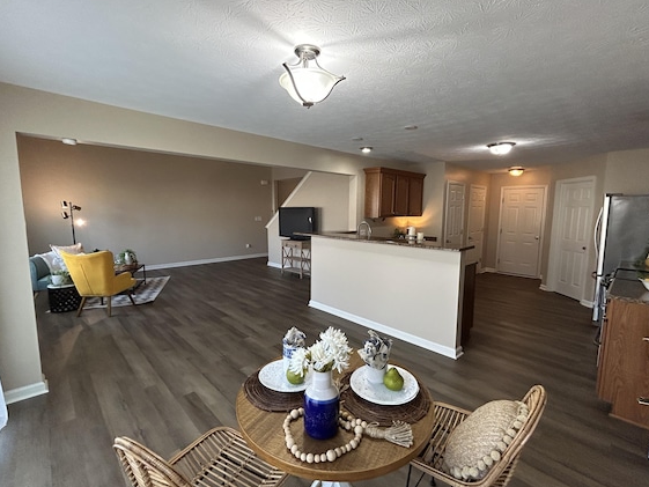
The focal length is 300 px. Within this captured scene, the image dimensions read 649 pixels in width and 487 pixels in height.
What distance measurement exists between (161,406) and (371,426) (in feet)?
6.46

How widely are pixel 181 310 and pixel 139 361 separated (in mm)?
1524

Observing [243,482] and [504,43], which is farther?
[504,43]

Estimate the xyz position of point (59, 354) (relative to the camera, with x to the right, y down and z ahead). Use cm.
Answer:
(-275, 115, 323)

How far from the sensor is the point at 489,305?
4772mm

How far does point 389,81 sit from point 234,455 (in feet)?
7.99

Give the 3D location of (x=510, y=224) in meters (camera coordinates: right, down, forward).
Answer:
(4.24, -0.42, 6.82)

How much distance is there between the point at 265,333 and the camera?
3765 mm

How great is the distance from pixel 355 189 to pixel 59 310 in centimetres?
488

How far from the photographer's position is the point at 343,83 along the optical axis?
2.26m

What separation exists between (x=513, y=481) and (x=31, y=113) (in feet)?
13.7

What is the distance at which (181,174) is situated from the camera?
767 cm

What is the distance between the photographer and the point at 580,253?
5.03 meters

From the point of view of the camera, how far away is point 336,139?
4.05 meters

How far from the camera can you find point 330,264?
4.52m

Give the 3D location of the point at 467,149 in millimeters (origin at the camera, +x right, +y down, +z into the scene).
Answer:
(2149, -1400, 4502)

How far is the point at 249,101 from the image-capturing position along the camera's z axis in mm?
2613

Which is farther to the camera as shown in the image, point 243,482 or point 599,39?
point 599,39

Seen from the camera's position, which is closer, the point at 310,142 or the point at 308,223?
the point at 310,142

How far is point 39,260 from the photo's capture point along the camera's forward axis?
4998mm

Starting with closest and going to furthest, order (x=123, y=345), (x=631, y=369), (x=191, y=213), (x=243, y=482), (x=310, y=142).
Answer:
(x=243, y=482)
(x=631, y=369)
(x=123, y=345)
(x=310, y=142)
(x=191, y=213)

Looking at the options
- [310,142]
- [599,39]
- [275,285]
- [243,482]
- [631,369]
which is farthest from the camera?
[275,285]

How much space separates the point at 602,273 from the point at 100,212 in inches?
354
